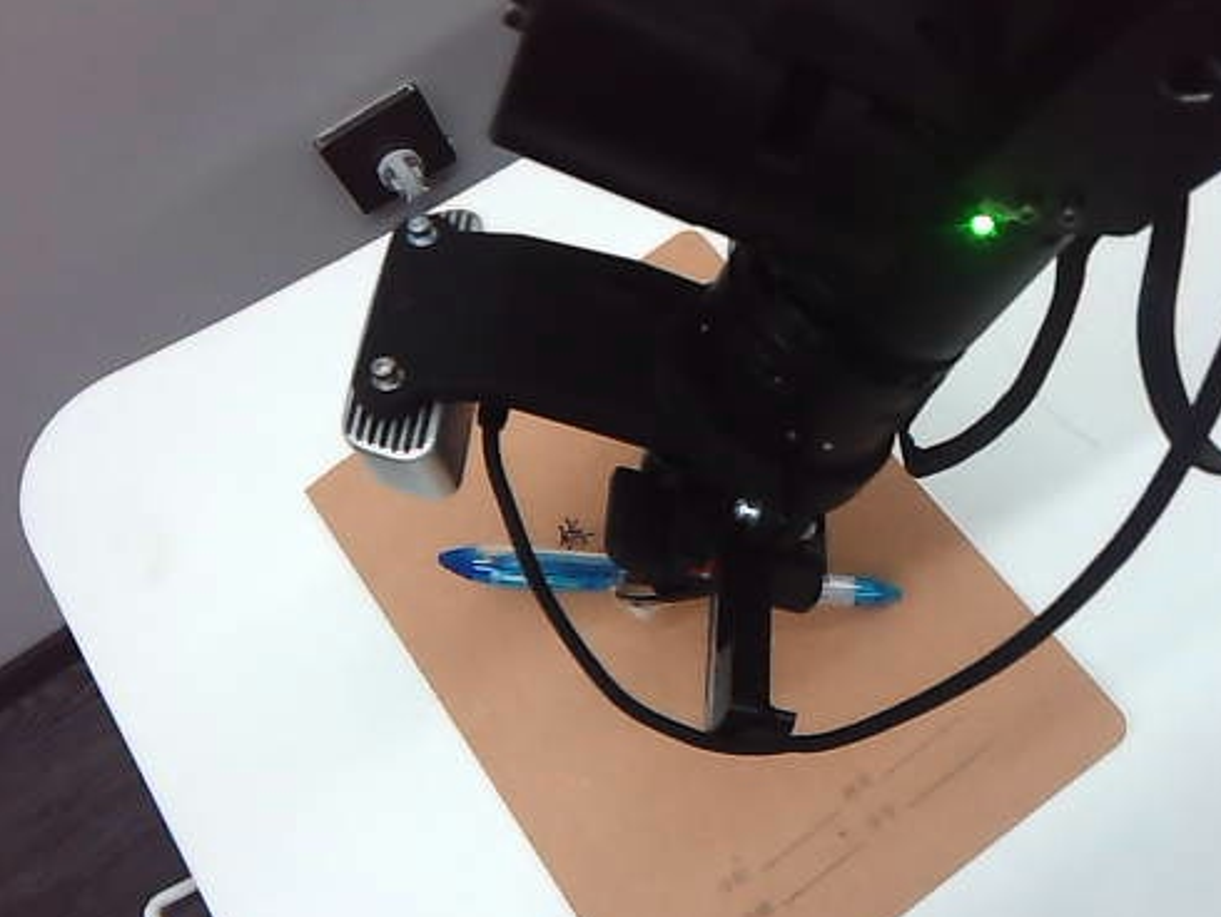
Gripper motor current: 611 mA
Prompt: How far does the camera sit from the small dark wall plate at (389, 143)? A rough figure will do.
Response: around 35 inches

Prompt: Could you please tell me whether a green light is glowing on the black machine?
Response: Yes, it is.

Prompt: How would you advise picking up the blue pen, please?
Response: Grip it gently around its barrel.

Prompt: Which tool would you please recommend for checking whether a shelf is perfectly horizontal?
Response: A spirit level.

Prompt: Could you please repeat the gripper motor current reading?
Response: 611 mA

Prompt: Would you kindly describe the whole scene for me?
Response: A black robot arm with a lit green indicator and hanging cables reaches over a white table with a rounded corner. Beneath its gripper, a blue pen lies across a brown cover with a small black drawing and some printed lines. A grey wall with a small dark plate is behind the table.

